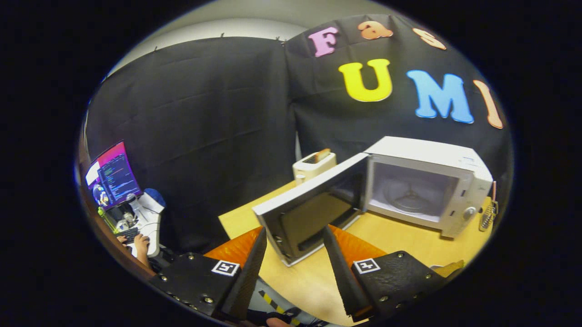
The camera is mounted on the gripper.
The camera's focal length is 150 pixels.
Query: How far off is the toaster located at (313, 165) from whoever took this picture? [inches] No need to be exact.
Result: 25 in.
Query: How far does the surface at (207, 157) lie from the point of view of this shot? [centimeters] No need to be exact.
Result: 84 cm.
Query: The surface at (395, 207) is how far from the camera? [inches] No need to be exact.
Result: That's 16 in.
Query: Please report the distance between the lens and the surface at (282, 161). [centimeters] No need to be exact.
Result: About 118 cm.
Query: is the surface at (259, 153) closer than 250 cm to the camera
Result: Yes.
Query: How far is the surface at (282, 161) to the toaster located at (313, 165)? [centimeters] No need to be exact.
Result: Somewhere around 59 cm.
